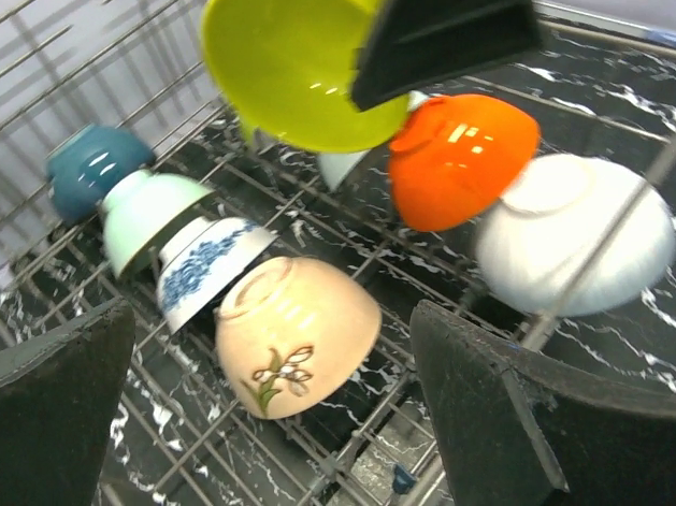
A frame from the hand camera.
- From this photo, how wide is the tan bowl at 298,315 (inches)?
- 4.0 inches
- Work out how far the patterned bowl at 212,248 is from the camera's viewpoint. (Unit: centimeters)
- 34.3 centimeters
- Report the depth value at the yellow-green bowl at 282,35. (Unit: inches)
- 10.5 inches
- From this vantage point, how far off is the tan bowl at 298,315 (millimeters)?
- 277 millimeters
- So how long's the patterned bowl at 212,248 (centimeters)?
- 9.3 centimeters
